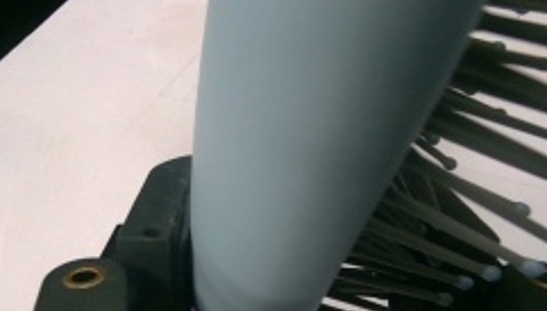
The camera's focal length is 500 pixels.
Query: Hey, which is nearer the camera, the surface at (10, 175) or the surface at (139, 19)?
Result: The surface at (10, 175).
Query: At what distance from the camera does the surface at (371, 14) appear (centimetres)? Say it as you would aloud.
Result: Four centimetres.
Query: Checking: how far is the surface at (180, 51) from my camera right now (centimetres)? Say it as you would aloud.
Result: Forty-six centimetres.
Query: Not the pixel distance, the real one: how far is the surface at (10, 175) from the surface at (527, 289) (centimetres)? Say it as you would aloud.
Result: Forty-three centimetres.
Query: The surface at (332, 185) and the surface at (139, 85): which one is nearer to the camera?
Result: The surface at (332, 185).
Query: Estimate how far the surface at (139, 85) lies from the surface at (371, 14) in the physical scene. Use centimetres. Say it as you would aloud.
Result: Forty-two centimetres.
